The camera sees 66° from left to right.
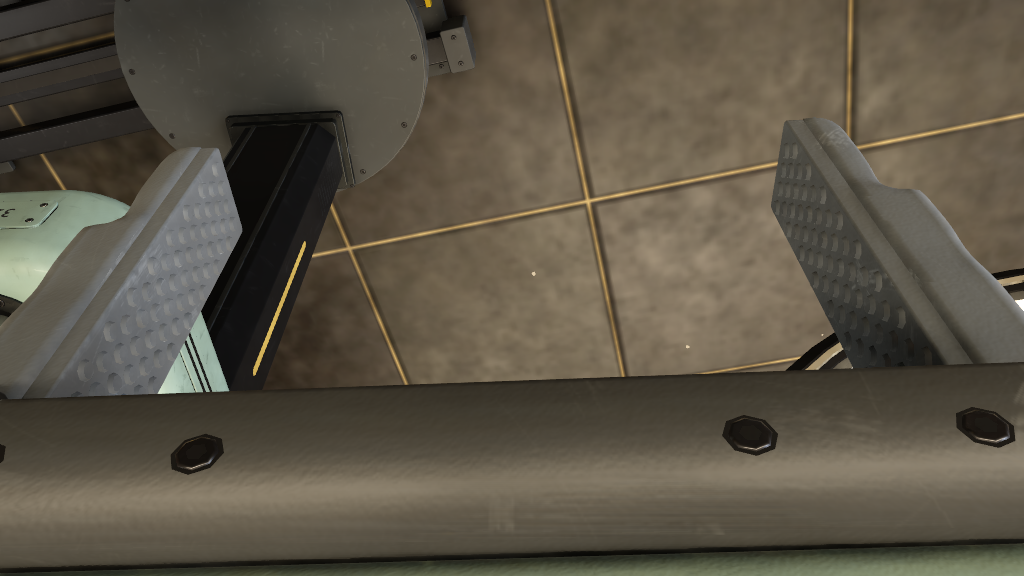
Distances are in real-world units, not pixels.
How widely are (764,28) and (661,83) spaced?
18.2cm

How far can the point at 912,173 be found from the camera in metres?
1.438

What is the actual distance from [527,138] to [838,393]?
1.353m

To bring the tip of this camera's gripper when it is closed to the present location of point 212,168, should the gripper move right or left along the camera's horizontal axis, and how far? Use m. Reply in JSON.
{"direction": "left", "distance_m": 0.056}

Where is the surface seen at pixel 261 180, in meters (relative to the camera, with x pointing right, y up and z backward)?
(-0.308, 0.132, -0.977)

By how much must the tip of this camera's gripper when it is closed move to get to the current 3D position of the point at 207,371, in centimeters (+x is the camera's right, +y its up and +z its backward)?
(-21.4, -8.2, -40.2)

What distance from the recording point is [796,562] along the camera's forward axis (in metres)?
0.061

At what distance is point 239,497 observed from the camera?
0.226 ft

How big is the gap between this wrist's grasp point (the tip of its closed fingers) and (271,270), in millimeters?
725

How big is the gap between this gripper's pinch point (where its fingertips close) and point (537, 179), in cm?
129.8

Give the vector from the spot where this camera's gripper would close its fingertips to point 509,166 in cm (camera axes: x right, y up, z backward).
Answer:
(-0.2, 19.6, -127.0)

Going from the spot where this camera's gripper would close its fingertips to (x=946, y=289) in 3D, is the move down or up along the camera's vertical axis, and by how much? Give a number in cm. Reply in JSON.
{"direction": "down", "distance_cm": 2.3}

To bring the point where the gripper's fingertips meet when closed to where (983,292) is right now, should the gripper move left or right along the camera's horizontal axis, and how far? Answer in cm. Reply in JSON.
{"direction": "right", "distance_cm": 6.5}

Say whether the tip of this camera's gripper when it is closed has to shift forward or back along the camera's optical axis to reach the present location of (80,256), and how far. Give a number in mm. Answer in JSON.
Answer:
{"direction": "back", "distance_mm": 37}

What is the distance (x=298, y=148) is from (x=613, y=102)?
570 millimetres

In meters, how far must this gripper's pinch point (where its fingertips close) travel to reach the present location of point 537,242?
1.368

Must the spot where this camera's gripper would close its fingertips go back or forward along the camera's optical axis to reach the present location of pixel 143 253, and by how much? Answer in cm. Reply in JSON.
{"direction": "back", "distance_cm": 3.5}

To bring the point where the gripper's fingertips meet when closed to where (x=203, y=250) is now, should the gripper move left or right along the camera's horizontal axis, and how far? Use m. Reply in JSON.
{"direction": "left", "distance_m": 0.055}

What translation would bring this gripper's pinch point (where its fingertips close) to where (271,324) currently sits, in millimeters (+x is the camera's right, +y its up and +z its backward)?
(-245, -60, -655)

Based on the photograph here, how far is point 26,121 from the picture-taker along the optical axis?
1384 millimetres
